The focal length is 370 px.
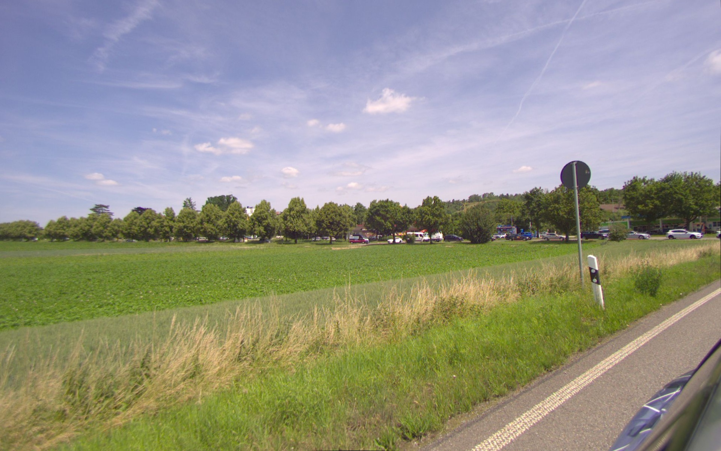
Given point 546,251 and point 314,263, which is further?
point 546,251

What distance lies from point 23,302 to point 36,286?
6.17m

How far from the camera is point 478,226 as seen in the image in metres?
68.7

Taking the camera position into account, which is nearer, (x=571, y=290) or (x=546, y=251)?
(x=571, y=290)

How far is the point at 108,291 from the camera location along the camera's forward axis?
19023 millimetres

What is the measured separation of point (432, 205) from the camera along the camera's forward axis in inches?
2865

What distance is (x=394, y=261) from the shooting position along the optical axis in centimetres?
3656

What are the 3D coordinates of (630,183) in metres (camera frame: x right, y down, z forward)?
(57.39, -7.49, 77.95)

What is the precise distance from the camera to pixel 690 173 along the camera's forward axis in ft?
242

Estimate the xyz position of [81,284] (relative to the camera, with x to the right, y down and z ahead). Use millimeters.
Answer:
(-15812, 3515, 21488)

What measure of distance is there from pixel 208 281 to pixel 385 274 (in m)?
11.1

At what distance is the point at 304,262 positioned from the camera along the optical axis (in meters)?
36.0

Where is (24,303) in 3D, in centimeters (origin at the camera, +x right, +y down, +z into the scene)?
(-1368, 329, 1541)

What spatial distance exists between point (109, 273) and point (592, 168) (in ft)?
104

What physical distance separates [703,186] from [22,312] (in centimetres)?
9483

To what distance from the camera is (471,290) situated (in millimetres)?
15235

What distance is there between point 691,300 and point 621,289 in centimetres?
120

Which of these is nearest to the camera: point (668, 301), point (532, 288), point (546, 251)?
point (668, 301)

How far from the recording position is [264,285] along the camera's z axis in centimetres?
1980

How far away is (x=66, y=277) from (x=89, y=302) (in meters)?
12.6

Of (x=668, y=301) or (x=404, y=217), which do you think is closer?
(x=668, y=301)

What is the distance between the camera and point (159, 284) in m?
22.2

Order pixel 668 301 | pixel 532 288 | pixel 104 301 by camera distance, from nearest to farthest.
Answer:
pixel 668 301
pixel 532 288
pixel 104 301
